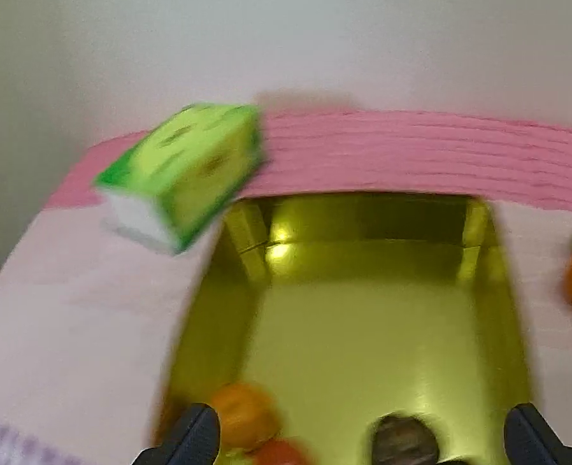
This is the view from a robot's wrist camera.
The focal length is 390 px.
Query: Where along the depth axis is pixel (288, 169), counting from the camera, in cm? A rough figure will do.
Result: 36 centimeters
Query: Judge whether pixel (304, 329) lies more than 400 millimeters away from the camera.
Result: Nope
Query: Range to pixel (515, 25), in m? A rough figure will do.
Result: 0.30 meters
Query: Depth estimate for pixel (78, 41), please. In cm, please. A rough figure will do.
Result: 41 centimeters
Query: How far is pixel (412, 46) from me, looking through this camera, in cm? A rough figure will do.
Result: 35 centimeters
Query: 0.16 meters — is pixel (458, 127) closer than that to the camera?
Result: Nope
